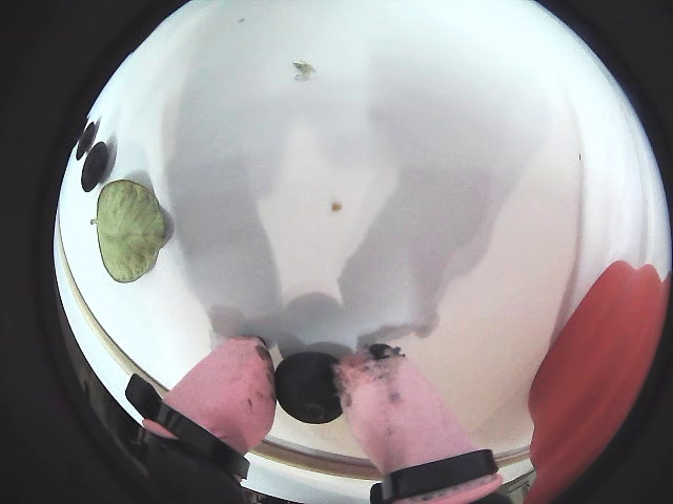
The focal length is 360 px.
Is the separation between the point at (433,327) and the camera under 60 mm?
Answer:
No.
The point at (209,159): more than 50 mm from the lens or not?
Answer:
Yes.
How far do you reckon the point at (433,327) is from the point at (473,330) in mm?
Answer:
14
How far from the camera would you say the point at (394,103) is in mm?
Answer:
122
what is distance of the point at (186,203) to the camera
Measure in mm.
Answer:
127
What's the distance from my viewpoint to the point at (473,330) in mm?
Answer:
125
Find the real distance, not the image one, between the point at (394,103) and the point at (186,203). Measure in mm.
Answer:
78
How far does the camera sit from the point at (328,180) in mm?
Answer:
125
